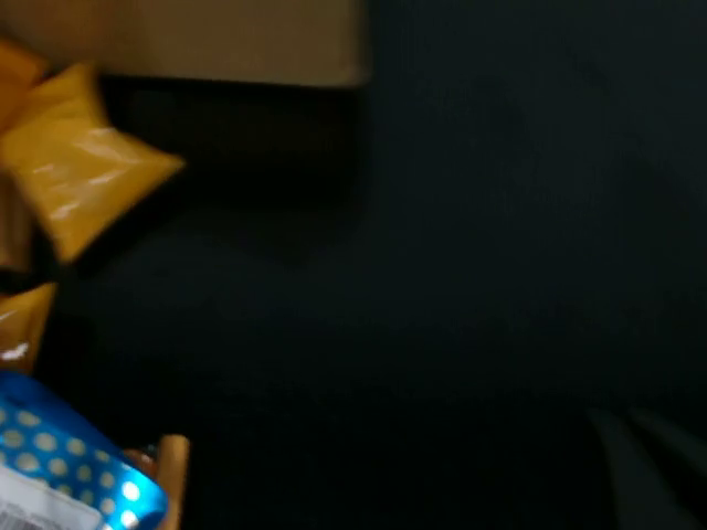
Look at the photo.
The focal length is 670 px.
how far away is pixel <445, 343> from the camera in this shot
I need it in centimetres. No need to be exact. Number only.
=> 33
If I drew a straight line from pixel <523, 299> to pixel <90, 464>, how long would it be (centimetres)? No need to be exact. Number only.
=> 21
Is pixel <90, 464> nearer to the camera than pixel <396, 391>, or the other way round?
=> pixel <90, 464>
Estimate depth: pixel <624, 163>. I need it in centimetres. No need to be exact. Number only.
=> 36
